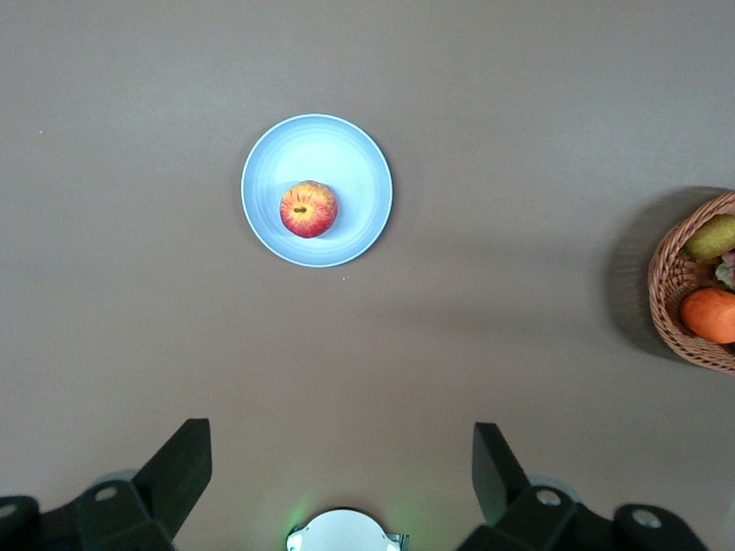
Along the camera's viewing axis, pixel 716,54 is 564mm out.
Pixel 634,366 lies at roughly 665mm from the camera.
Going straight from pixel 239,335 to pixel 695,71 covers 712mm.
